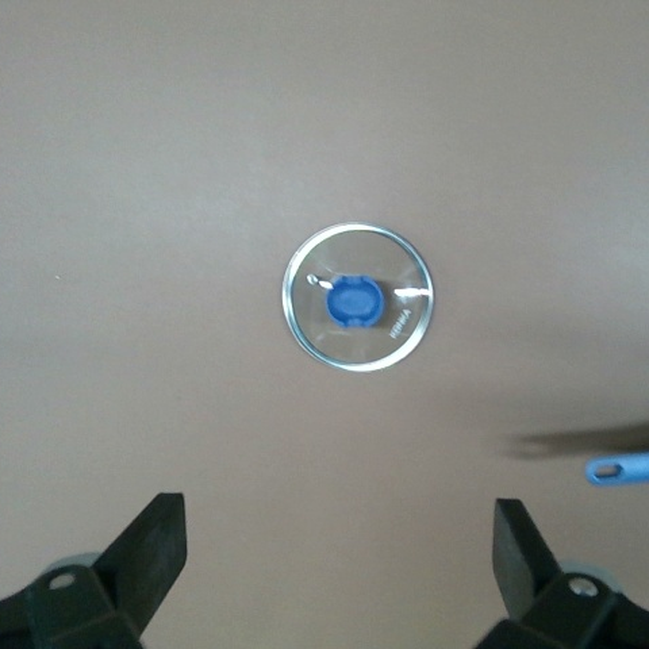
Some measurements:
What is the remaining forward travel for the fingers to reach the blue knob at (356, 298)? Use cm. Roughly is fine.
40 cm.
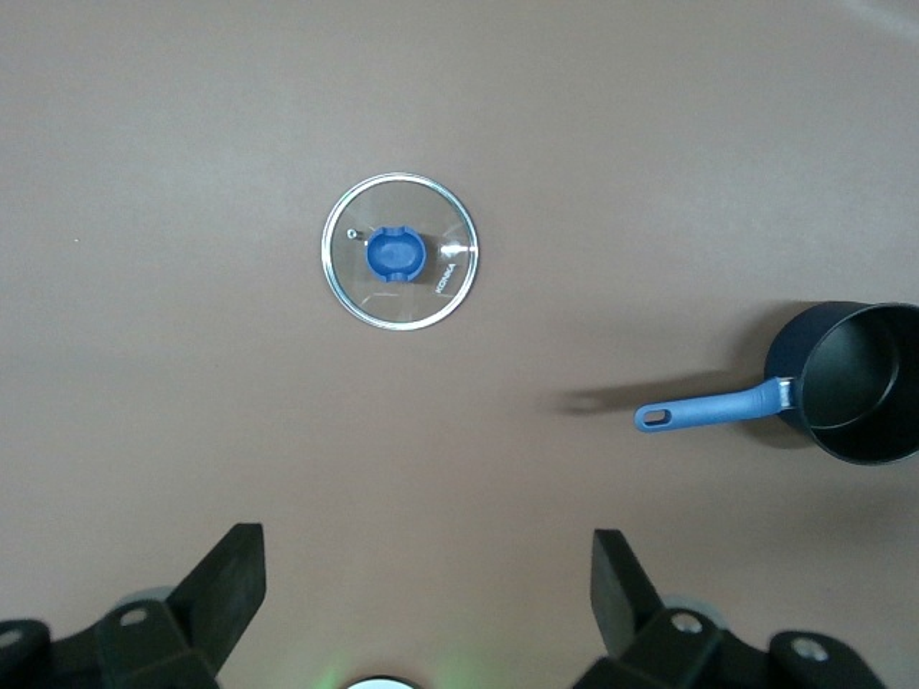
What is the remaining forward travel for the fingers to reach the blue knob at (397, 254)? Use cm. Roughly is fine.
42 cm.
